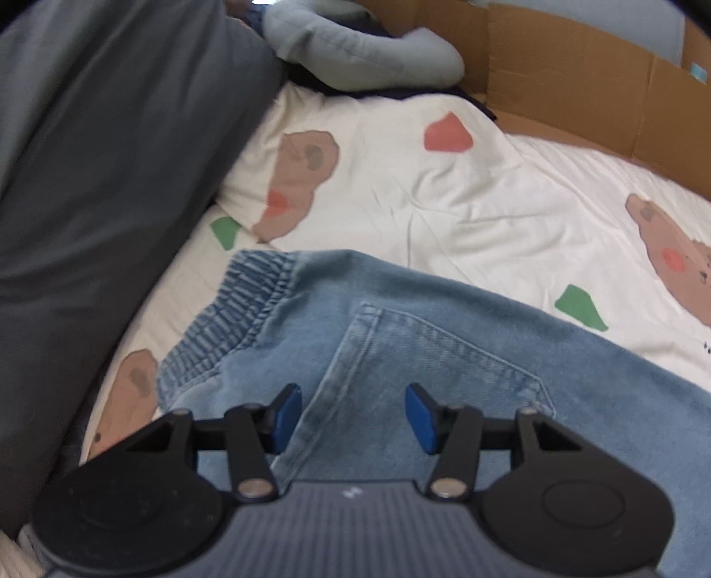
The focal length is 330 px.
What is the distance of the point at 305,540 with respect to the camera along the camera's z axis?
0.148ft

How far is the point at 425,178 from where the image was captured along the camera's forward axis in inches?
12.45

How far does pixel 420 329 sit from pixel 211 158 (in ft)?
0.987

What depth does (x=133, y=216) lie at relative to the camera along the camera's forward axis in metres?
0.275

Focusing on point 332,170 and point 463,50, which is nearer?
point 332,170

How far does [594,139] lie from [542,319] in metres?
0.481

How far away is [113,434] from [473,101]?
65.5 cm

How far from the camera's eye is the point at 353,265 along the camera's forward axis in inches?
8.82

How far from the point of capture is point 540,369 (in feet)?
0.643

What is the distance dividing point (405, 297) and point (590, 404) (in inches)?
6.40

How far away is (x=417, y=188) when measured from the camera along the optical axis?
0.314 m

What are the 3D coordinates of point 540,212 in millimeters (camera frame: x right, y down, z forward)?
(204, -107, 301)

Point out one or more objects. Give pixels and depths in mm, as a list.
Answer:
- printed bedsheet [467,209]: 305 mm

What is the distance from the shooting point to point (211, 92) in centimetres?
28.1

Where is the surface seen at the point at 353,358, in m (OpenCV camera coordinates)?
(0.000, 0.029, 0.202)

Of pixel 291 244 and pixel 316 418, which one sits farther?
pixel 291 244

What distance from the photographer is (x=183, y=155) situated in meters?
0.293
